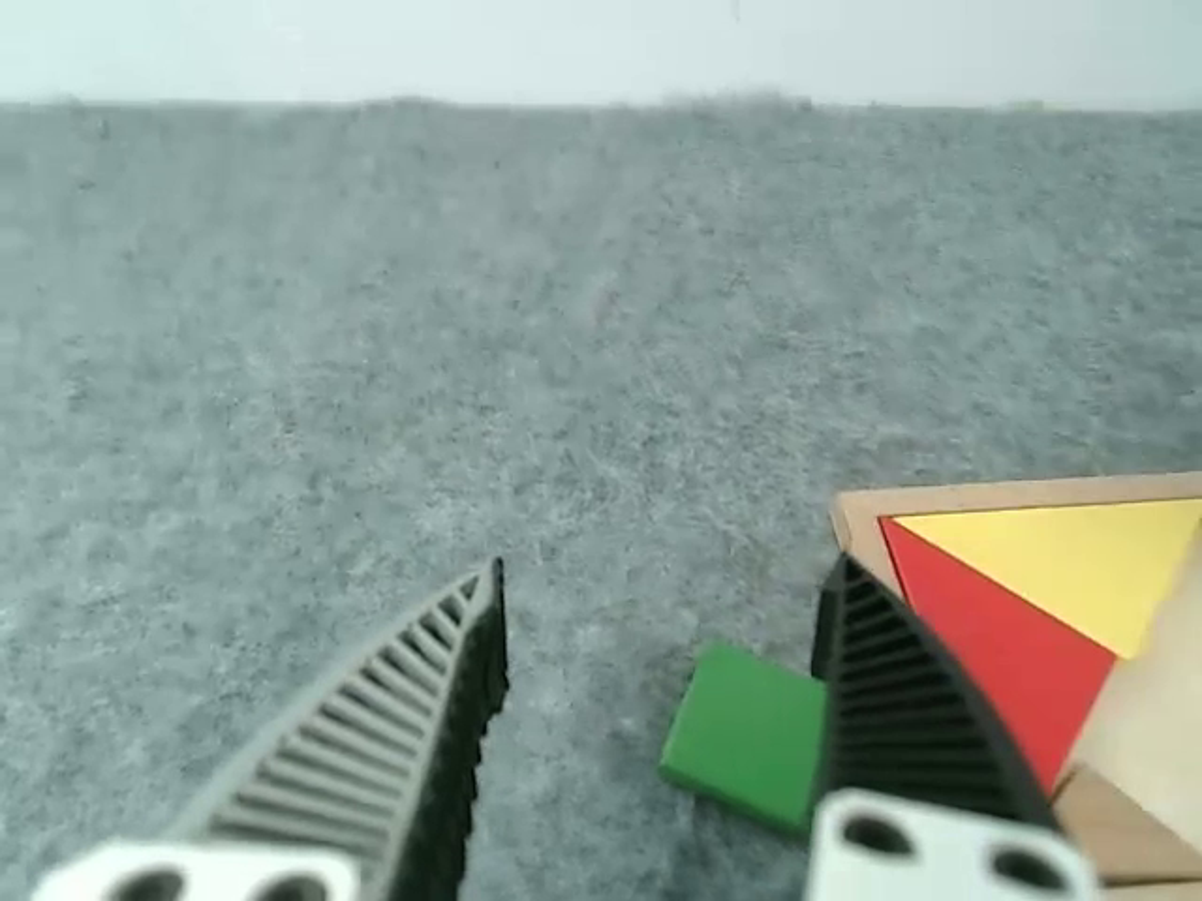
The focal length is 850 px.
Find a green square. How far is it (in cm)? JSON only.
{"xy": [750, 738], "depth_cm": 18.6}
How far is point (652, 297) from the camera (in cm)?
26.5
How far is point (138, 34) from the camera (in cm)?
33.0
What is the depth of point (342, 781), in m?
0.083
